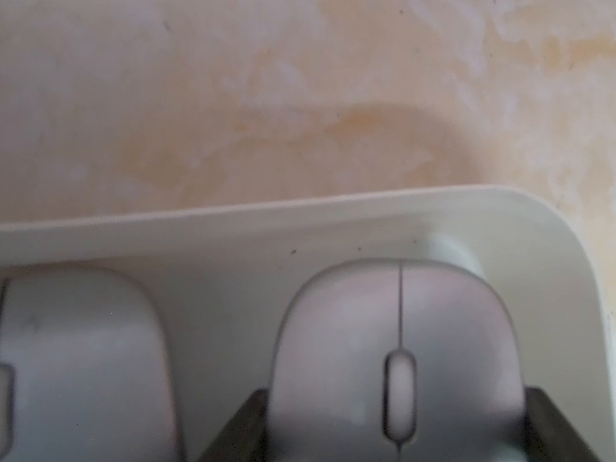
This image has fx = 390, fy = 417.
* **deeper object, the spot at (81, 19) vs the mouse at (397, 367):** the spot at (81, 19)
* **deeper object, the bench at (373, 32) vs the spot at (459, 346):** the bench at (373, 32)
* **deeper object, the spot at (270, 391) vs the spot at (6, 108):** the spot at (6, 108)
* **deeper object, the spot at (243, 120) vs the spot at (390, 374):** the spot at (243, 120)
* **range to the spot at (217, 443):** 84 millimeters
